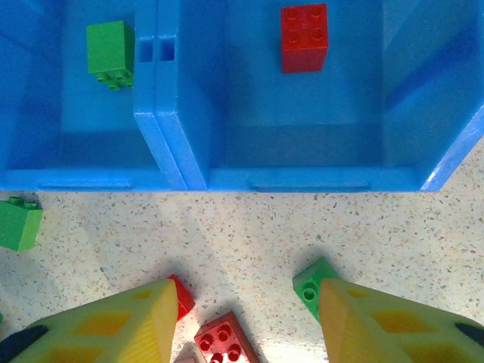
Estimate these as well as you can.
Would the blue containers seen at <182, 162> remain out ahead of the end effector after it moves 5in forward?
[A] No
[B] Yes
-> A
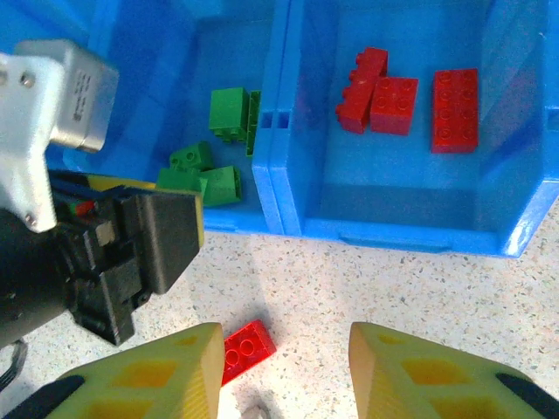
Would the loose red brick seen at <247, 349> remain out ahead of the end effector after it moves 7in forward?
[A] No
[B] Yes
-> A
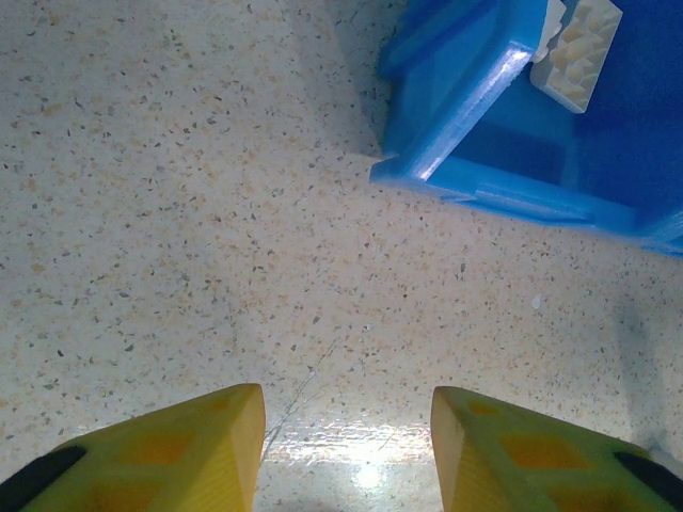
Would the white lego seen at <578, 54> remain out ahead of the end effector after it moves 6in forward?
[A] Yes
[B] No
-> A
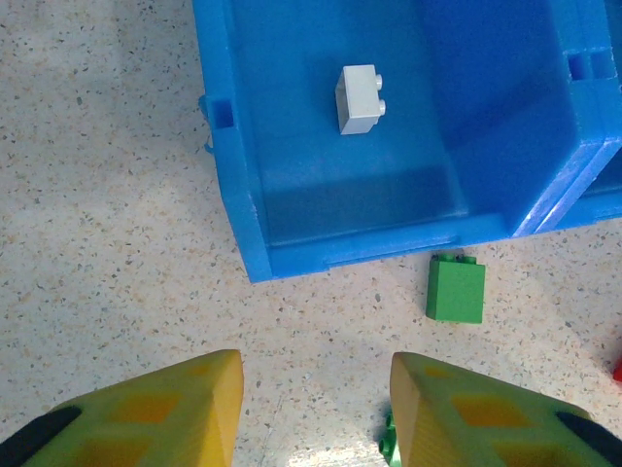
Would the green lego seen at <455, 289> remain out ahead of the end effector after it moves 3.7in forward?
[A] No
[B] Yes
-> B
